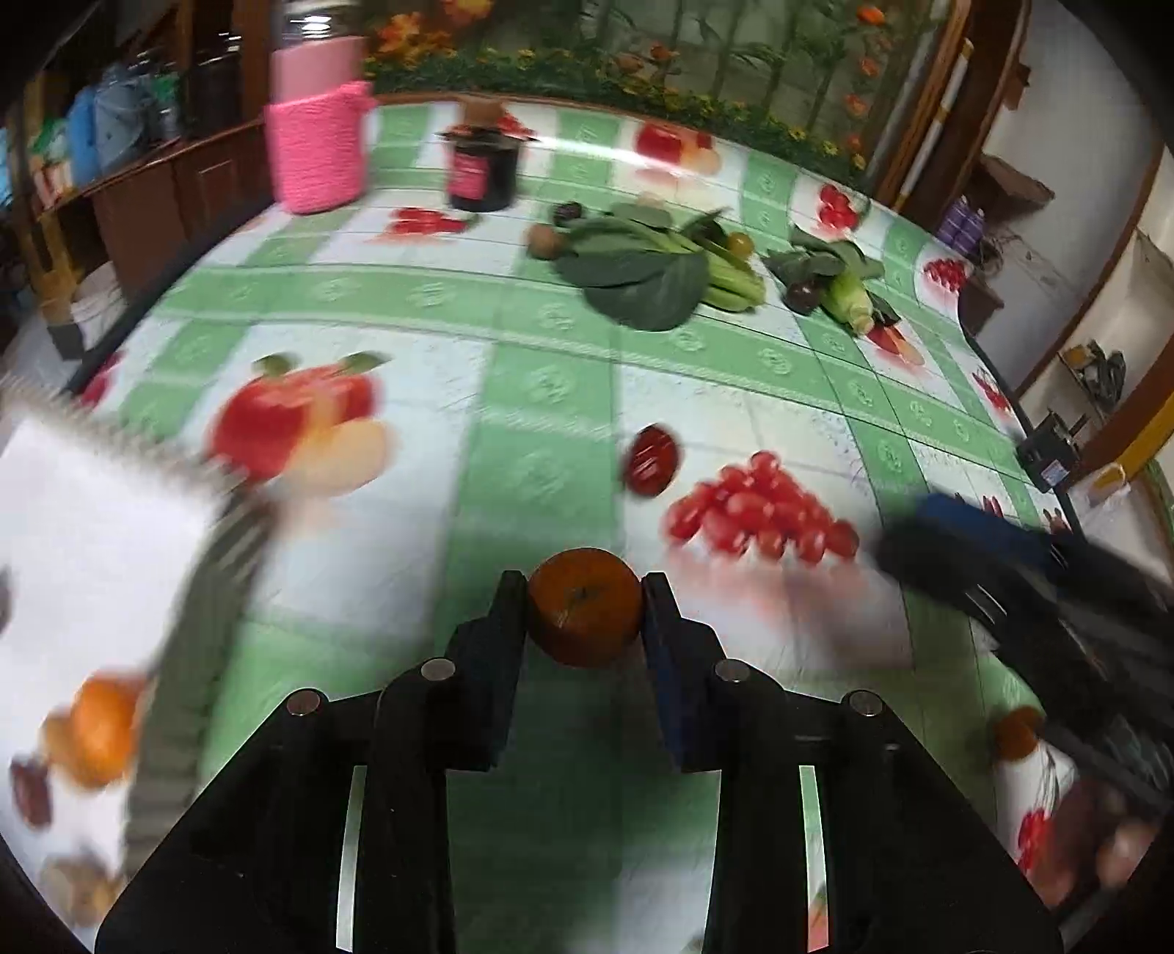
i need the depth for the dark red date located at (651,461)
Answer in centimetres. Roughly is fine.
16 cm.

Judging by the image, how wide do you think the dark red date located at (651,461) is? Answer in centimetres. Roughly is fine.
2 cm.

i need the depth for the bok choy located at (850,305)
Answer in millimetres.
285 mm.

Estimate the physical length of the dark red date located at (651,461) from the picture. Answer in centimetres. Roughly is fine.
3 cm.

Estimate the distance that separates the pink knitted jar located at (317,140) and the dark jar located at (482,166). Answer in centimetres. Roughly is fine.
13 cm.

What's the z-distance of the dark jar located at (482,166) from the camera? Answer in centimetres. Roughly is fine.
26 cm.

